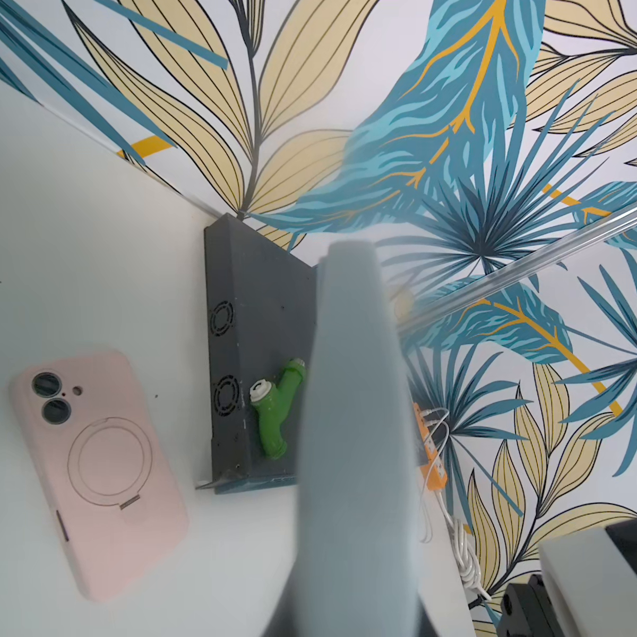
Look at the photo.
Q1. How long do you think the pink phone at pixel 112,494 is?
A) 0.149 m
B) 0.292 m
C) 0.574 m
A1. A

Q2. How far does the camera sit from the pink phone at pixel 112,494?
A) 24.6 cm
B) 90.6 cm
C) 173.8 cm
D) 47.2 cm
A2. A

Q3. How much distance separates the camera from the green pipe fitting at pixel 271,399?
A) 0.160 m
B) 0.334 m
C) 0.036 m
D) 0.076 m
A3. B

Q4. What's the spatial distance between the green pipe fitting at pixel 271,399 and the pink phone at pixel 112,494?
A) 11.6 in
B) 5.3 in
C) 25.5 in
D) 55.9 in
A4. B

